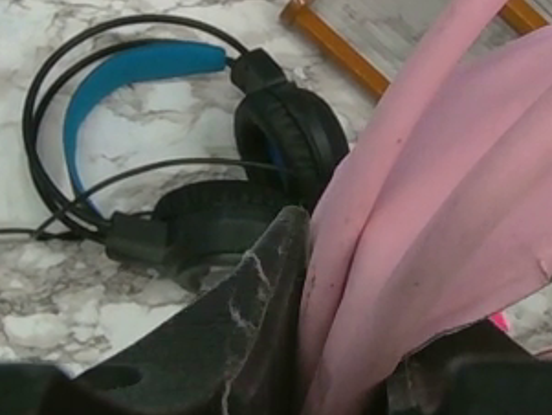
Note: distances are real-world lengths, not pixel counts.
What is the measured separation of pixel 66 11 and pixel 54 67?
4.8 centimetres

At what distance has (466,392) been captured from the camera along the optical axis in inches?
1.47

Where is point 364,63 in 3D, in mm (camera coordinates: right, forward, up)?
(75, 660, 122)

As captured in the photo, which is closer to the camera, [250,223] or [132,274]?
[250,223]

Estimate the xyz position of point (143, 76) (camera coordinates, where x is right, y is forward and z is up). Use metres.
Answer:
(-0.098, 0.611, 0.100)

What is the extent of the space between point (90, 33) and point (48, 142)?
0.272 ft

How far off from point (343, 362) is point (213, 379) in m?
0.020

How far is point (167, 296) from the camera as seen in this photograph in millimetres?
588

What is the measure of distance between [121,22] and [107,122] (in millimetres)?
81

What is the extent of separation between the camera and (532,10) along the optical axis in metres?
0.562

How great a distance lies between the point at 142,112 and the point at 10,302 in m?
0.163

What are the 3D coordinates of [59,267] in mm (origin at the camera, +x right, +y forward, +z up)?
(-145, 573, -39)

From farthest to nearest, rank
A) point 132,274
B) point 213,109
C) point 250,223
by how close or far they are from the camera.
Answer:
point 213,109 → point 132,274 → point 250,223

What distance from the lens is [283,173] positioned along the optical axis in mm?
552

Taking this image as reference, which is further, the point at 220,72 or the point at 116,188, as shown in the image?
the point at 220,72

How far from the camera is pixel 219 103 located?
2.095 feet

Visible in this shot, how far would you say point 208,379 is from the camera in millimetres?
75

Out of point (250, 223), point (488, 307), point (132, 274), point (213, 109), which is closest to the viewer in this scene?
point (488, 307)

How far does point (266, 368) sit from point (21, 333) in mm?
502

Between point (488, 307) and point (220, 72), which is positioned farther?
point (220, 72)

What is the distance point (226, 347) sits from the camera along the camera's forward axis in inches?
3.36

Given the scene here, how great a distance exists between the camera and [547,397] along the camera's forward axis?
0.110 feet

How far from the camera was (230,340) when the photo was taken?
8.8cm
